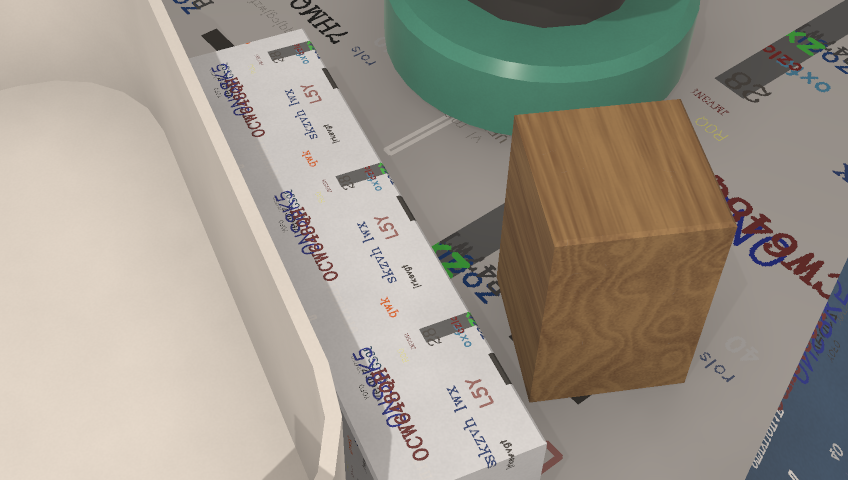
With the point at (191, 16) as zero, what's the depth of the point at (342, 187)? Approximately -11.3 centimeters
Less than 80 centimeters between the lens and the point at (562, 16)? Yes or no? Yes
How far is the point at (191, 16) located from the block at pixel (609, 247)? Approximately 24.0 centimeters
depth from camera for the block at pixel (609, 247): Approximately 30.5 centimeters
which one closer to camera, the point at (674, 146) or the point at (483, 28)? The point at (674, 146)
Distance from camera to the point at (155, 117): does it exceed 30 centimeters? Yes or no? Yes
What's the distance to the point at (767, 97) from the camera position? Approximately 45.1 centimeters
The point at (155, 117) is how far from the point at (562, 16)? Approximately 15.2 centimeters
